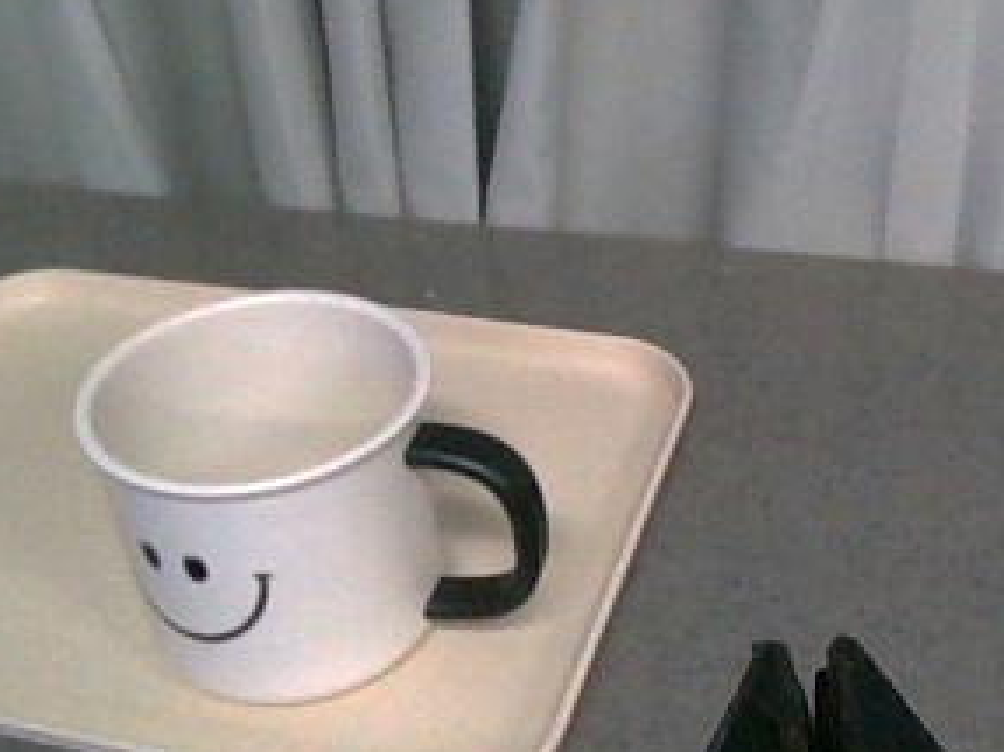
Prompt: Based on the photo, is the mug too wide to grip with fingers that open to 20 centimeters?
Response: no

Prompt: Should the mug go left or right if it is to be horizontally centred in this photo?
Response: right

